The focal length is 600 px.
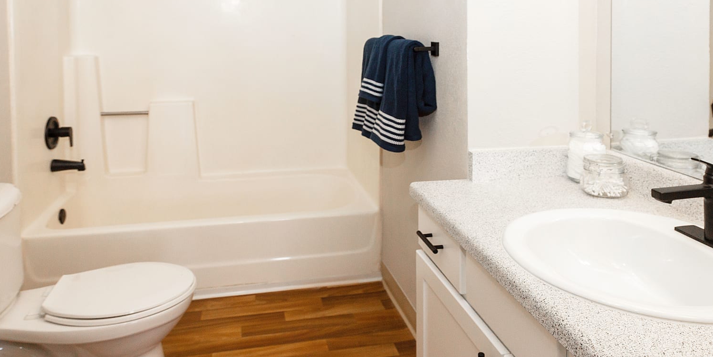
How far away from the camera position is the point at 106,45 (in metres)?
3.26

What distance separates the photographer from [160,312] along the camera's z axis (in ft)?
6.07

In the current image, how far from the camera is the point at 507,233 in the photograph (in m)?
1.14

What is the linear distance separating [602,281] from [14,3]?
2.53 metres

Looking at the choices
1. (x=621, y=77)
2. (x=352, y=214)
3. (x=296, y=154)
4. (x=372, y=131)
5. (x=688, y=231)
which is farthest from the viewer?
(x=296, y=154)

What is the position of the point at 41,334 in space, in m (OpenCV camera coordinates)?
(-0.91, 0.45, 1.76)

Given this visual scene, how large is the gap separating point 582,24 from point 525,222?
2.45 ft

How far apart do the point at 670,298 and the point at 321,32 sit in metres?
2.77

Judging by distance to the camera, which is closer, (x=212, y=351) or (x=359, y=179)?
(x=212, y=351)

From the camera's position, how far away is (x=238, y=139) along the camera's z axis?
3504 mm

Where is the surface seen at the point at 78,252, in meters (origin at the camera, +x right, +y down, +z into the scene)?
(-1.20, 0.32, 2.62)

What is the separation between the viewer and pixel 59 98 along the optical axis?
123 inches

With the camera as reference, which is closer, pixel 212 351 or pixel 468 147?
pixel 468 147

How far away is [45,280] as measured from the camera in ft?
8.58

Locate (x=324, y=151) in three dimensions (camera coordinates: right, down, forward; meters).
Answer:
(-0.19, -0.17, 3.64)

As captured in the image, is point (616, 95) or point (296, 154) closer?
point (616, 95)

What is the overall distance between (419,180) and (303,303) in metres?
0.91

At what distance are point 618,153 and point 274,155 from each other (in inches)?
90.8

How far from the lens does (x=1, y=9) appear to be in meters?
2.45

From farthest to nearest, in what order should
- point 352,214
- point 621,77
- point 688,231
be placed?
1. point 352,214
2. point 621,77
3. point 688,231

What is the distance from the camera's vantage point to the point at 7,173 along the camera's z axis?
97.4 inches

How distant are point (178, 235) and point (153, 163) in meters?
0.78

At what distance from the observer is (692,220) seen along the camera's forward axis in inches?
48.5
